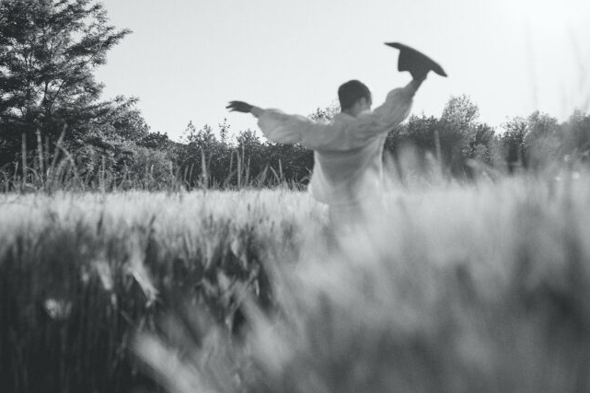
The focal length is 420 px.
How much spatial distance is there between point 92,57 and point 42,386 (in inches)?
1134

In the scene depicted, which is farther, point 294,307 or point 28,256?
point 28,256

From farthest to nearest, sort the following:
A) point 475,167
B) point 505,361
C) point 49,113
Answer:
point 49,113 > point 475,167 > point 505,361

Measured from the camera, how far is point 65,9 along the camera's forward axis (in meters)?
25.2

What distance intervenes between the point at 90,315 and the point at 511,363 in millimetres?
1348

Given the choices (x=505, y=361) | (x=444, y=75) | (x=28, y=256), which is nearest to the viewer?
(x=505, y=361)

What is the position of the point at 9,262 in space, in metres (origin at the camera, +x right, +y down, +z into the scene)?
(-1.07, 0.25, 1.56)

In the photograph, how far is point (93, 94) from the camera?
26.2 meters

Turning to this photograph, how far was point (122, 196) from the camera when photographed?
3.62 metres

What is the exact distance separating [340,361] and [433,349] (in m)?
0.18

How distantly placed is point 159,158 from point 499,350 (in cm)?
3066

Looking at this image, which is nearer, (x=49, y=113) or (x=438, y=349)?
(x=438, y=349)

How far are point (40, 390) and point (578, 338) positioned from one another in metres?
1.62

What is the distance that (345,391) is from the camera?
769mm

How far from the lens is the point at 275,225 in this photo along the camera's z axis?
92.2 inches

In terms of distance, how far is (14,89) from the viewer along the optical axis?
2324 cm

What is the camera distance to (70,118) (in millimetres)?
23606

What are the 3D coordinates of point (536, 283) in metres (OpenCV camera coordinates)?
(0.52, 0.19, 0.90)

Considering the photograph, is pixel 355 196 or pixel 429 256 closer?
pixel 429 256

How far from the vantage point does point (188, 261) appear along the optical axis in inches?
67.4

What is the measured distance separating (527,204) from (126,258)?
148 centimetres

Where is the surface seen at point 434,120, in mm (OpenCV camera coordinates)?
(14437, -7900, 42708)

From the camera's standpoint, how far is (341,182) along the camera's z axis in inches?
144
